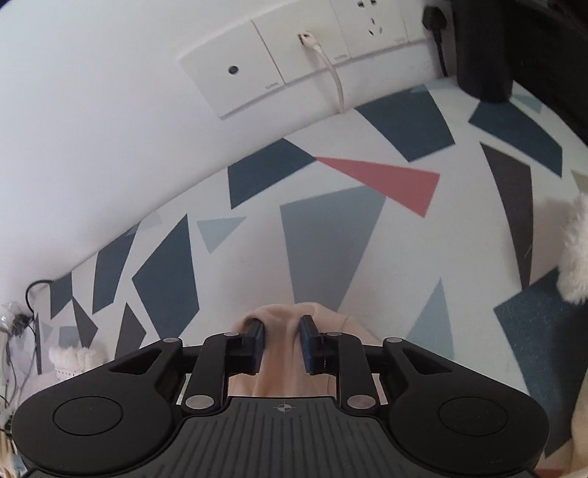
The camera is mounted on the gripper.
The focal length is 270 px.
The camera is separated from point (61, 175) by 10.7in.
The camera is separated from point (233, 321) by 9.4in.
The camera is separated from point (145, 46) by 7.5in.
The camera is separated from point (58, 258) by 15.1in.
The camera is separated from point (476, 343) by 6.0in.
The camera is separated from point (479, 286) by 6.6in.
